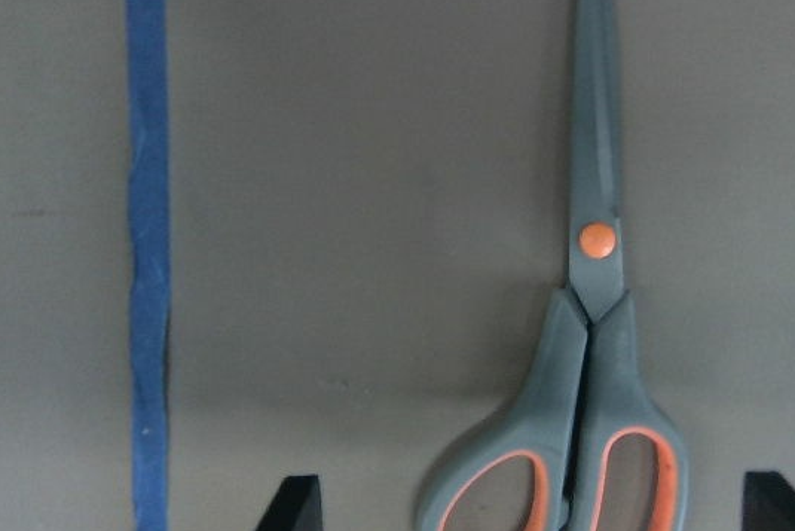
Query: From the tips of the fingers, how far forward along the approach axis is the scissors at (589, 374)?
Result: It's 4.1 centimeters.
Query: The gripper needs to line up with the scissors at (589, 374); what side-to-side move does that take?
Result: 2.1 centimeters to the right, roughly.
